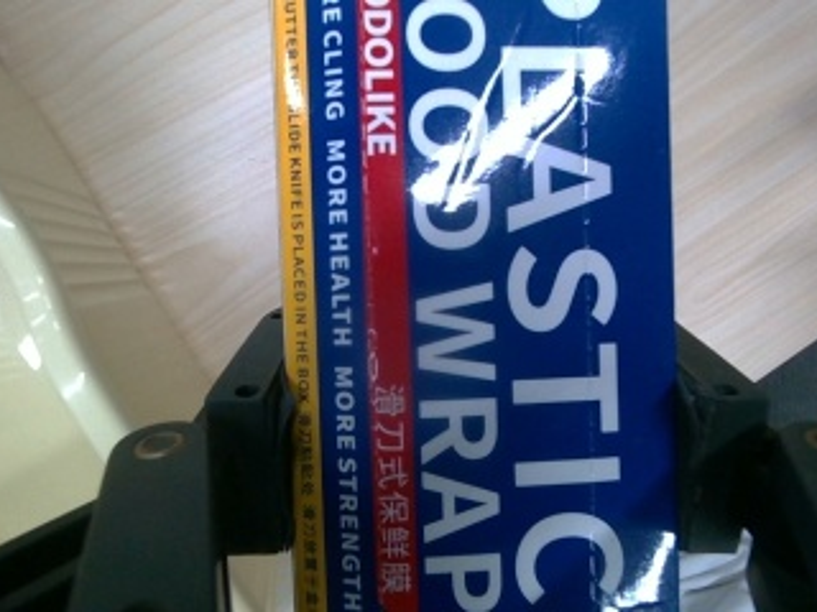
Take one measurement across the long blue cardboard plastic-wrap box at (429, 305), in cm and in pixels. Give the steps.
Real size: about 5.6 cm
Edge pixels: (284, 309), (672, 299)
Size in the image = sqrt((672 - 284)^2 + (309 - 299)^2) = 388 px
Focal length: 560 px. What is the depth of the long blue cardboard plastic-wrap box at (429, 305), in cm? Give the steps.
Distance = focal length * real size / size in the image = 560 * 5.6 / 388 = 8.1 cm
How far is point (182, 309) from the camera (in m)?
0.298
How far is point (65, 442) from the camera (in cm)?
29.2
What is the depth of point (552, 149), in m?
0.079
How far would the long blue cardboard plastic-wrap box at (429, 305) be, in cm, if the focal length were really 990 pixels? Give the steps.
Distance = focal length * real size / size in the image = 990 * 5.6 / 388 = 14.3 cm
